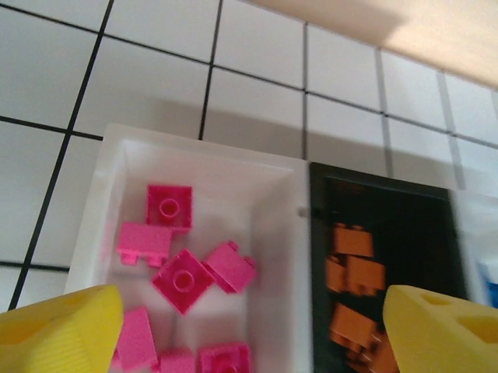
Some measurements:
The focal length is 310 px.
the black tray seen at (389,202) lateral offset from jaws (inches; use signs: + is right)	+4.1
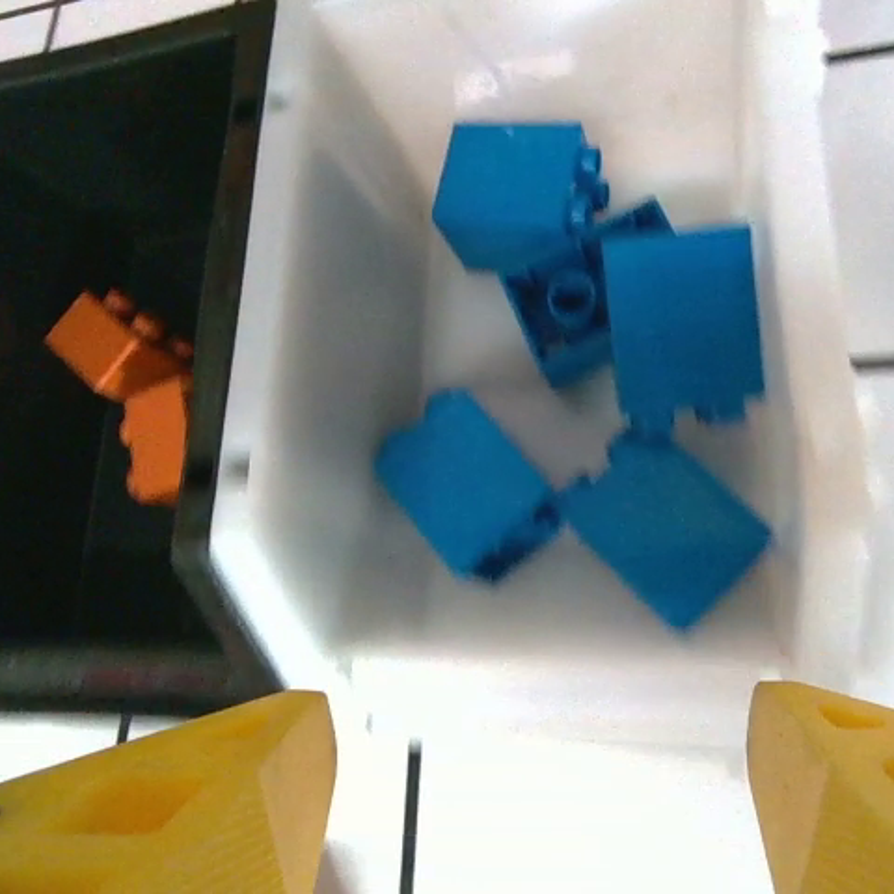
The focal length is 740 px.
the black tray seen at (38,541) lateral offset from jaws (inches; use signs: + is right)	-6.1
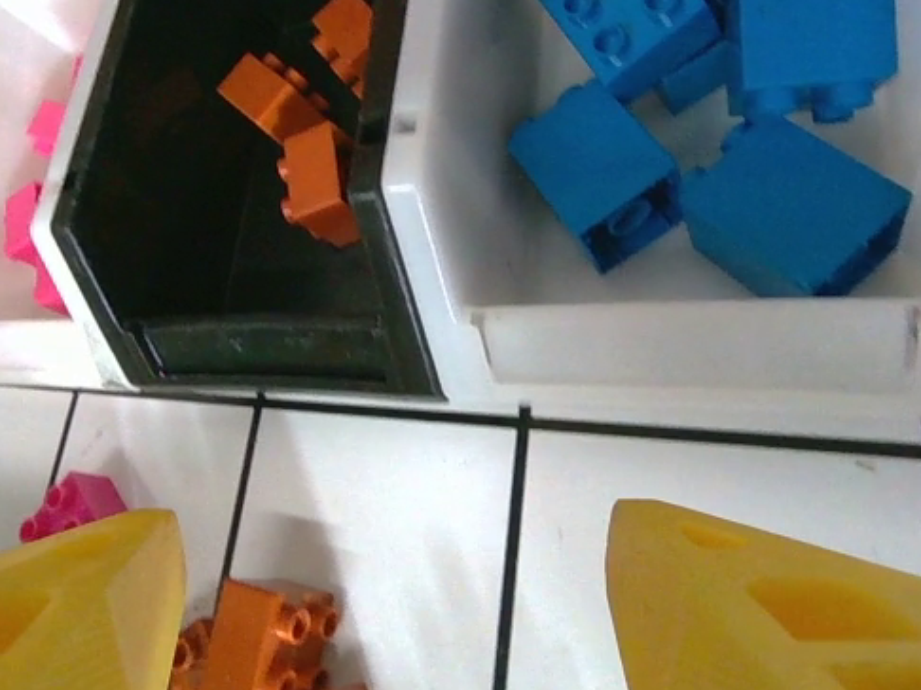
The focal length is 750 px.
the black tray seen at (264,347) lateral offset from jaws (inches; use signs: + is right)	-1.4
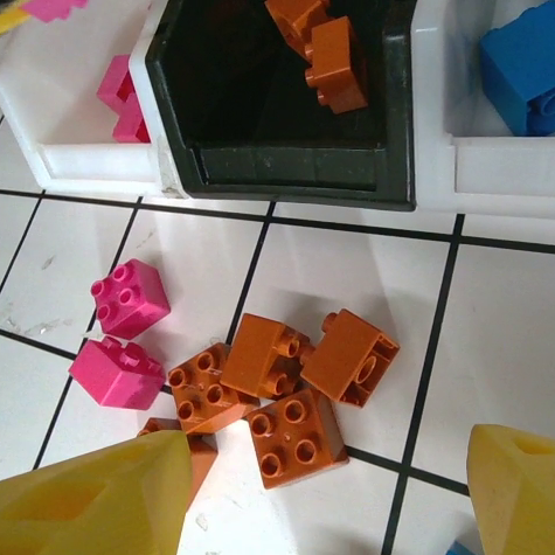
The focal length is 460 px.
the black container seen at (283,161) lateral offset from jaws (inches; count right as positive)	-0.7
